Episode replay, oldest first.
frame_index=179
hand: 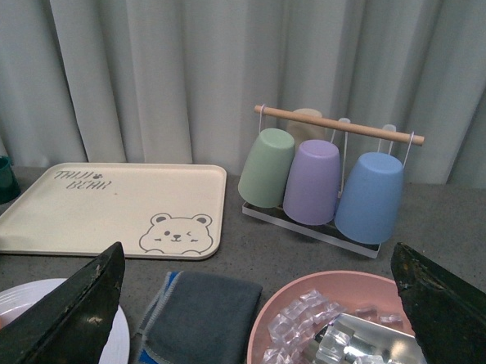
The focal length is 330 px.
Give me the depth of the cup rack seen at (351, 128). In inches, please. 18.7
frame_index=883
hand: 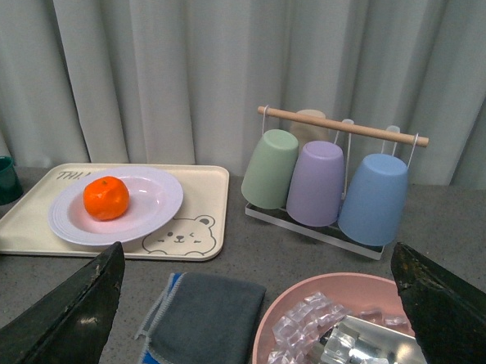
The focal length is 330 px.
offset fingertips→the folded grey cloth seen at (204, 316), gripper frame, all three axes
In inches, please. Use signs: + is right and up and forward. [-1.3, -10.4, 6.9]
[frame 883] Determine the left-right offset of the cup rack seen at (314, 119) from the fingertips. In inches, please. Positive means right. 5.1
